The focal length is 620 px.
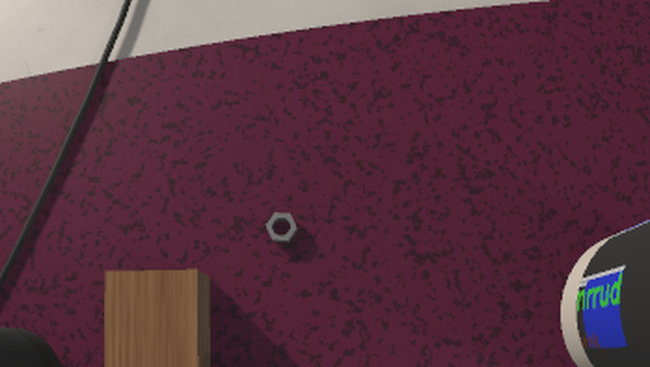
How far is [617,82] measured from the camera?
23.6 centimetres

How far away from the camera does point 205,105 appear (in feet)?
0.77

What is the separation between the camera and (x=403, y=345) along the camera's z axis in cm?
21.1

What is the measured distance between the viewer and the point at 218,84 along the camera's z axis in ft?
0.77

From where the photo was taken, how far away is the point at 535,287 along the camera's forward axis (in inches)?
8.48

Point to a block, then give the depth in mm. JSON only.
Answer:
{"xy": [157, 334], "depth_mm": 189}

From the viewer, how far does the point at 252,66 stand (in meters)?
0.24

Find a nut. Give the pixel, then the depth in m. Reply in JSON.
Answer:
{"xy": [282, 237], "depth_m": 0.215}

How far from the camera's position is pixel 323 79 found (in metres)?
0.24

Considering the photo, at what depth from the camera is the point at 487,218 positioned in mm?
222
